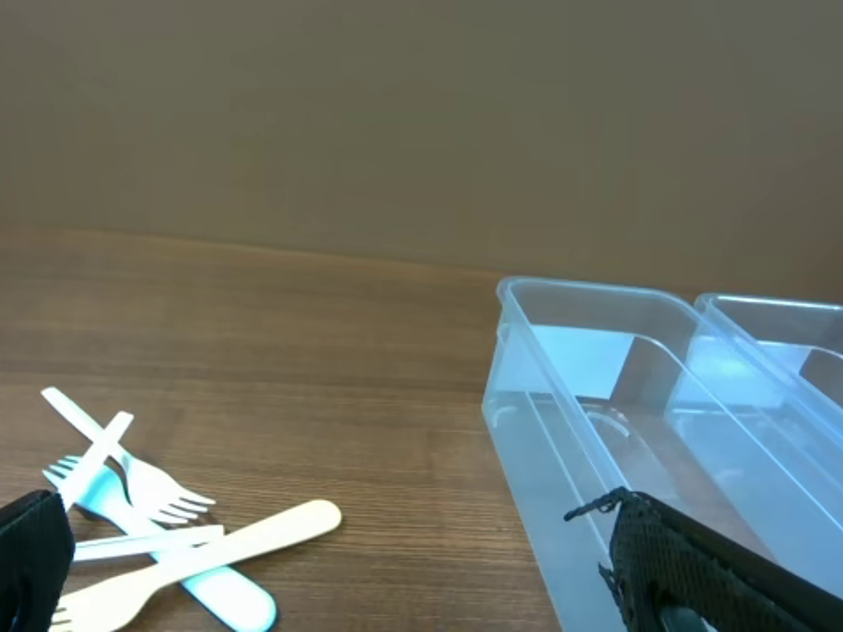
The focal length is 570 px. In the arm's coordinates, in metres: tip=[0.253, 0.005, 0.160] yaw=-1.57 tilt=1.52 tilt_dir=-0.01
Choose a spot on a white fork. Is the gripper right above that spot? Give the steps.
White fork: at (164, 501)
Going straight down, the gripper lands: below the image
Error right in the image ~ -0.076 m
Error up in the image ~ 0.152 m
Image right, in the arm's axes = (cos(yaw), sin(yaw)) = (cos(-1.57), sin(-1.57)) = (0.001, -1.000)
Image up, in the arm's axes = (-sin(yaw), cos(yaw)) = (1.000, 0.001)
Move = error right * image right + error up * image up = -0.076 * (0.001, -1.000) + 0.152 * (1.000, 0.001) = (0.152, 0.076) m
Target = tip + move = (0.253, 0.005) + (0.152, 0.076) = (0.405, 0.081) m
Length of the move = sqrt(0.152**2 + 0.076**2) = 0.170 m
Lined up (within 0.02 m)? 0.170 >= 0.02, so no
